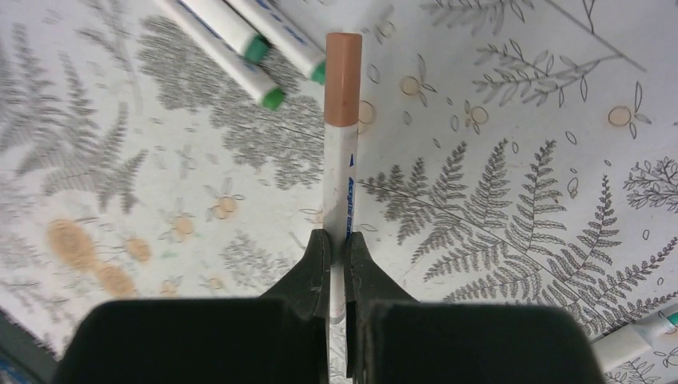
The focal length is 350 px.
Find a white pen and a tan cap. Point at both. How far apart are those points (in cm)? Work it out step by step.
White pen: pixel (267, 19), depth ≈ 15.3 cm
Tan cap: pixel (344, 43), depth ≈ 11.1 cm
Offset across the image ≈ 4.5 cm
Depth offset = 15.3 - 11.1 = 4.2 cm
Straight-line distance = sqrt(offset across the image^2 + depth offset^2) = sqrt(4.5^2 + 4.2^2) = 6.2 cm
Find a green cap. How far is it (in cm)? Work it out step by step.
Pixel: (257, 48)
Opposite edges: (249, 61), (264, 39)
Span in pixels = sqrt((264 - 249)^2 + (61 - 39)^2) = 27 px
Real span ≈ 1.2 cm
Distance = focal length * real span / span in pixels = 350 * 1.2 / 27 = 15.6 cm
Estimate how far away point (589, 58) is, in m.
0.139
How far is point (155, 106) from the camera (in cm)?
19.1
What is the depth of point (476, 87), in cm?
15.2
